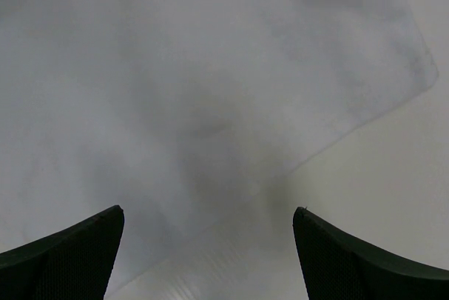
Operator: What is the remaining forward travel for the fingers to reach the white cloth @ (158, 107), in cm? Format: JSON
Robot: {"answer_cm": 8.0}
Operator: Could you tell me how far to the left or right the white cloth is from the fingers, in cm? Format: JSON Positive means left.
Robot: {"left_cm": 3.6}
